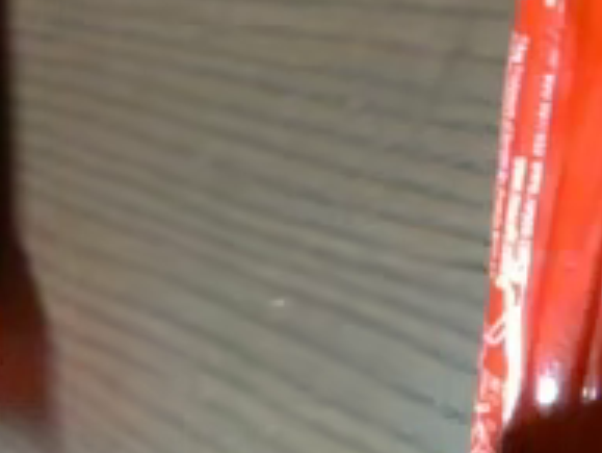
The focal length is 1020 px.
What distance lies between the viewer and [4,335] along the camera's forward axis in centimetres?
19.4

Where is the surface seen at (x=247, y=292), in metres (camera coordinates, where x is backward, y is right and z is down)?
(-0.139, -0.006, 0.009)

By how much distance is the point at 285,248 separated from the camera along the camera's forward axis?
0.132 m

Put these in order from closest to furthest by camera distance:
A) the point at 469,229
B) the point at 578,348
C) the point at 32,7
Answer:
the point at 578,348, the point at 469,229, the point at 32,7

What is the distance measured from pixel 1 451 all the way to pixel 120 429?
0.043 m

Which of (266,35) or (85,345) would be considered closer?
(266,35)

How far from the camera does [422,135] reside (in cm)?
11.2

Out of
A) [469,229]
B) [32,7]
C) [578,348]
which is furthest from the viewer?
[32,7]

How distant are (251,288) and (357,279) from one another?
0.067 ft

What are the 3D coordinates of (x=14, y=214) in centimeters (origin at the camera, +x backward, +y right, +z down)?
(-18.4, -4.8, -0.2)

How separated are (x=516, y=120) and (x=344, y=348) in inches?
1.87

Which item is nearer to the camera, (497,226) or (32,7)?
(497,226)

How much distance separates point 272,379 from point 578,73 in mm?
71

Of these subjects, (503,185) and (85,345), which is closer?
(503,185)

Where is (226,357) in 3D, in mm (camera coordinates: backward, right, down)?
(-145, -10, 18)

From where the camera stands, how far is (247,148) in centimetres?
13.5

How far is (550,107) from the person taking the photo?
0.276 ft

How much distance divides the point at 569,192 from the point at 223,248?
6.7 cm

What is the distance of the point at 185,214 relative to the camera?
147 mm

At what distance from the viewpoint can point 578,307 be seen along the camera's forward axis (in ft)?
0.281

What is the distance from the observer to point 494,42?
4.03 inches

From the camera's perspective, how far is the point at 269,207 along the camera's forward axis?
0.437ft

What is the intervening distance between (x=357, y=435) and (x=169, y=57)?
58 mm
